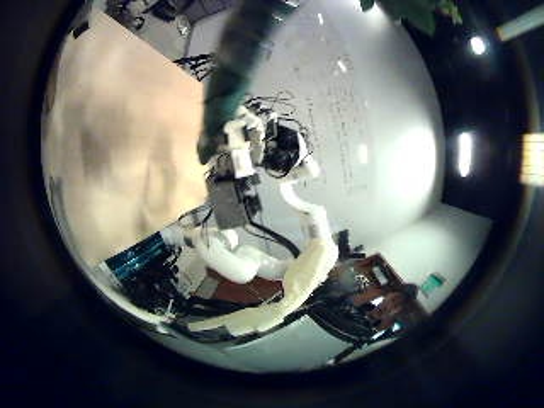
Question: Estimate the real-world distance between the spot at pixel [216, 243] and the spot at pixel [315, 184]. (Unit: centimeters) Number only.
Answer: 97.2

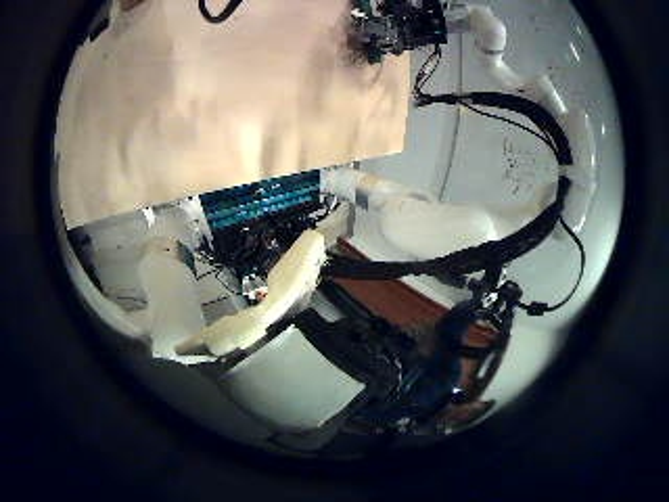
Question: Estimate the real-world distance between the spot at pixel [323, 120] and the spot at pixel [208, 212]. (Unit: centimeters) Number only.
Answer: 34.6

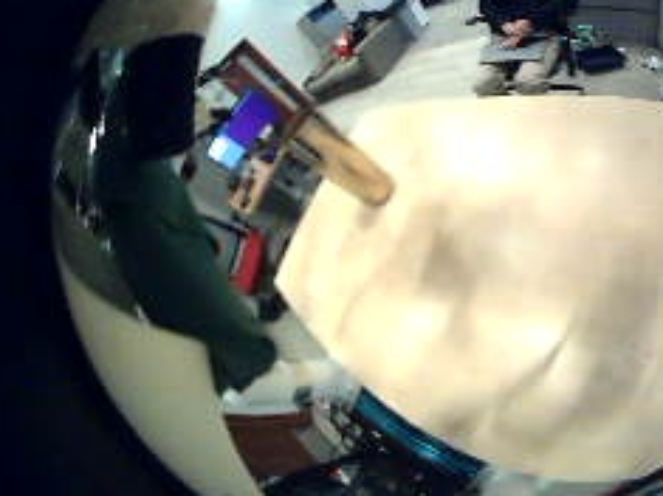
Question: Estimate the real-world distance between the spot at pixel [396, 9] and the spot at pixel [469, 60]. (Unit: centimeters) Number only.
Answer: 189.2

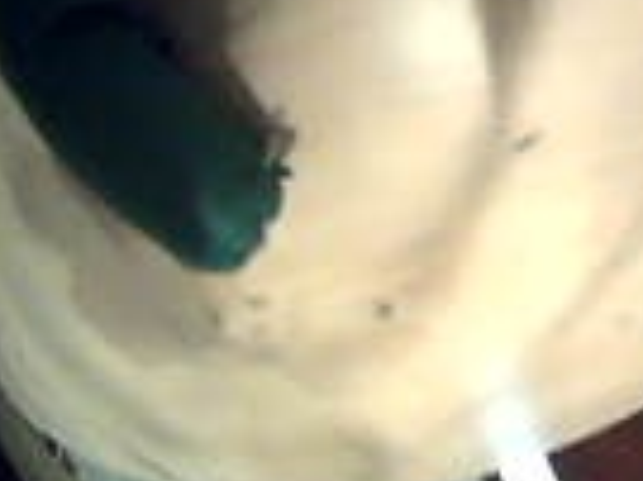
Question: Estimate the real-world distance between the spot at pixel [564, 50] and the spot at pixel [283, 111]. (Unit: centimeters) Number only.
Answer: 6.7

